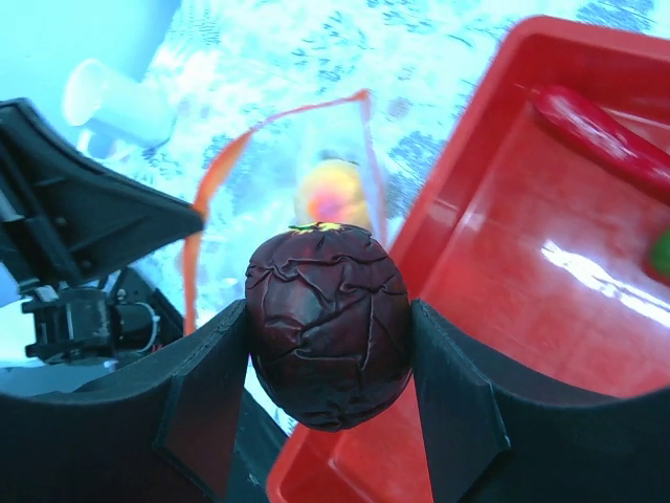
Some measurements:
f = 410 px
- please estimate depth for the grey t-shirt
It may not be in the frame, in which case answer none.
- none
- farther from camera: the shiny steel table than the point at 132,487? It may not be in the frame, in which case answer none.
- none
- Estimate the camera's range to the point at 141,468.
- The depth is 6.7 cm.
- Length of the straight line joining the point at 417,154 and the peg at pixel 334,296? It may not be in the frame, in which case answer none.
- none
- For my depth test, please say which of the point at 112,36 and the point at 403,129 is the farther object.
- The point at 112,36 is more distant.
- Give the pixel coordinates of a purple fruit. It may not be in the frame, in which case answer none.
- 327,325
